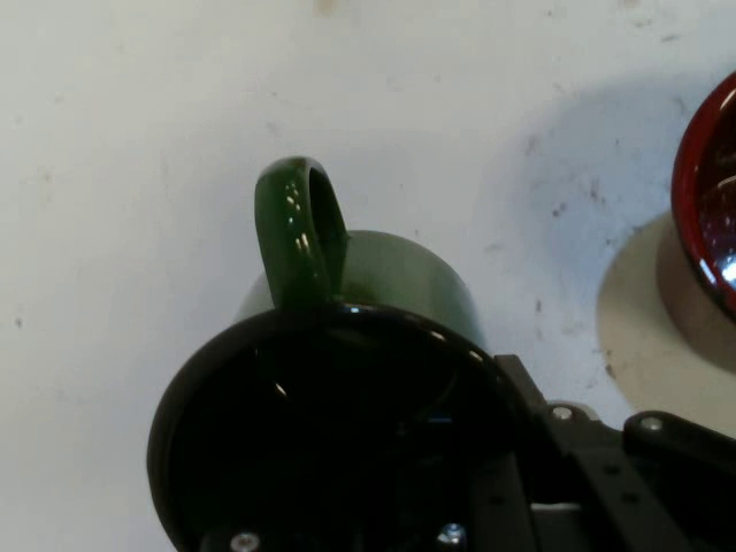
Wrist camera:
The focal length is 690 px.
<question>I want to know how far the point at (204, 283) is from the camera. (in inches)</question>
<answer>12.9 inches</answer>
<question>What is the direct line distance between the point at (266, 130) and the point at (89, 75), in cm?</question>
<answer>11.2 centimeters</answer>
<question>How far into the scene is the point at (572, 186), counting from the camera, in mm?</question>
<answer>294 millimeters</answer>
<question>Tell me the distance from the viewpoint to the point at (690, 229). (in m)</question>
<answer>0.193 meters</answer>
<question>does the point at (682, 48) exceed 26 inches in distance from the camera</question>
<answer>no</answer>
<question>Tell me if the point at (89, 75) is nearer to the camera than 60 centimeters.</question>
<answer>yes</answer>
